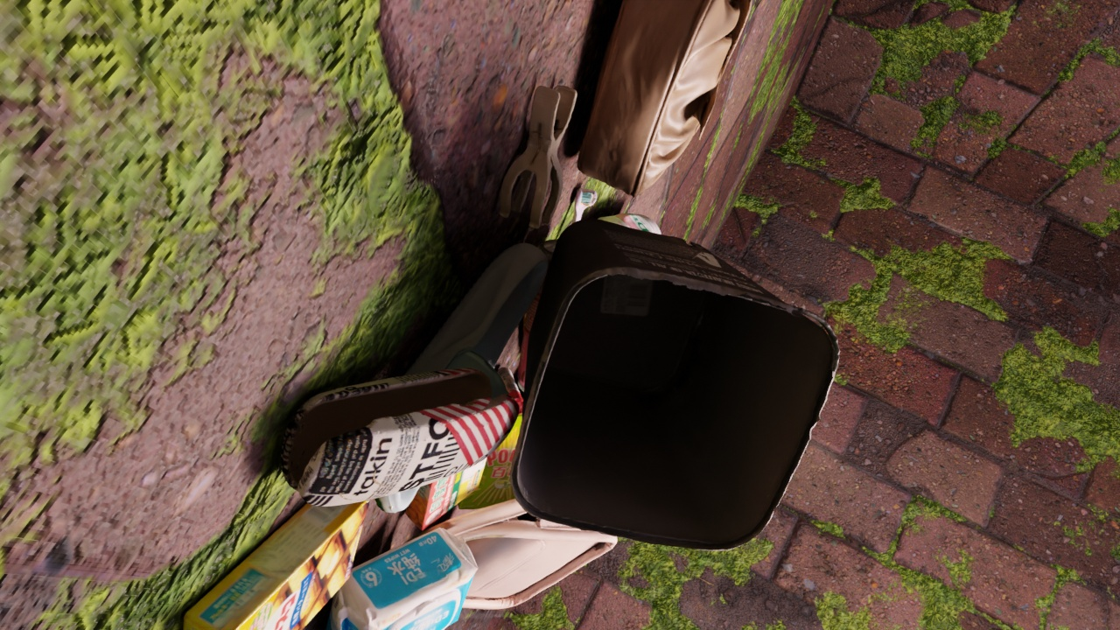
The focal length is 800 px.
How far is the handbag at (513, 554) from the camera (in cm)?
85.4
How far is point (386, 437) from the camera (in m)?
0.469
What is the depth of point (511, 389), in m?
0.763
